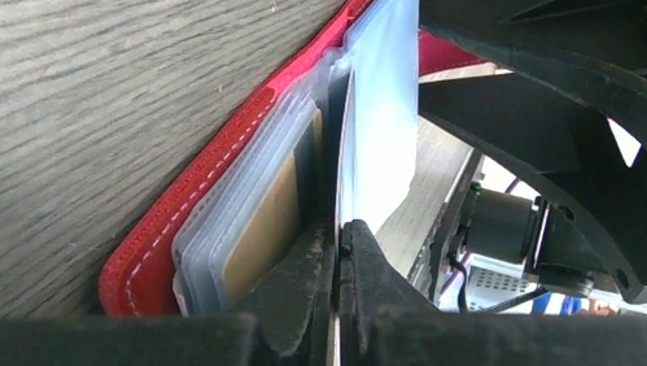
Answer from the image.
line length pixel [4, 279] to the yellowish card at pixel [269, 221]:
53 mm
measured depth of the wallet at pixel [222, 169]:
109 mm
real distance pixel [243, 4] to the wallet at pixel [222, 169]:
32 mm
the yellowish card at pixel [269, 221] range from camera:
118 mm
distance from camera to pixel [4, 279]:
74 mm
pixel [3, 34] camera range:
65 mm
